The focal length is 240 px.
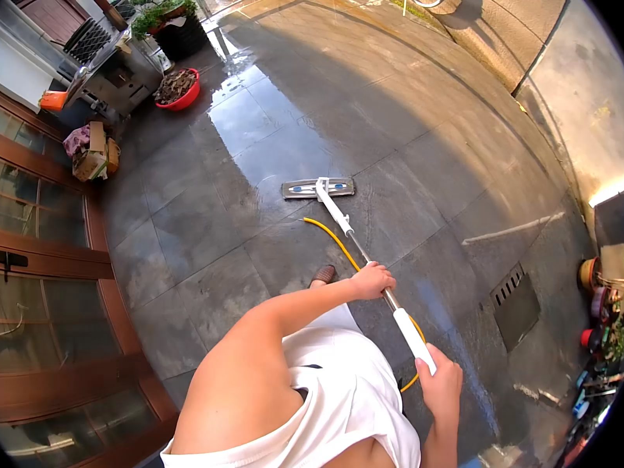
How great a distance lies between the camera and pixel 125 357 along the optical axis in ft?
3.700

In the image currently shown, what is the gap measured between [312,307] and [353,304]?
0.997 m

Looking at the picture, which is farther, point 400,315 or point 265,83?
point 265,83

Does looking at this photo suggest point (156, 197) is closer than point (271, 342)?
No

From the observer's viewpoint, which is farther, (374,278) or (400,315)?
(374,278)

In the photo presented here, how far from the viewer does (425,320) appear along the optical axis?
4.322ft

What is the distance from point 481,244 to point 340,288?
1413 mm

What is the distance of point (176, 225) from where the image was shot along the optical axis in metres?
1.538

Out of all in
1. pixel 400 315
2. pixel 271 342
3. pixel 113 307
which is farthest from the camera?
pixel 113 307

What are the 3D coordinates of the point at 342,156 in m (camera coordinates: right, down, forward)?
(0.205, -0.509, 1.522)

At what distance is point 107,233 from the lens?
1536 mm

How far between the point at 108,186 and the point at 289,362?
2.298 metres

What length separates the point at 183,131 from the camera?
166.8 centimetres

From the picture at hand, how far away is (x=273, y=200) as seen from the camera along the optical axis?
1507 mm

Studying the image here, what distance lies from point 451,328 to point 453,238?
0.587m

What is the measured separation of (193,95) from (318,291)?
2.047 metres

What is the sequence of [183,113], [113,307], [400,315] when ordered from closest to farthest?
[400,315] < [113,307] < [183,113]

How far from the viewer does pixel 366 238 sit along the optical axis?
1.433 metres

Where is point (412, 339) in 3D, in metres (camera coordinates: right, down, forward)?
(0.204, 0.211, 0.416)

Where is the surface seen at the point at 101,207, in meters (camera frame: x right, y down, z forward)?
(-1.945, -0.221, 1.576)

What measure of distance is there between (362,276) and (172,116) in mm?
2125

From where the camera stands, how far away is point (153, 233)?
1.526m

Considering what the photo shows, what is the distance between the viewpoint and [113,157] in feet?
5.278
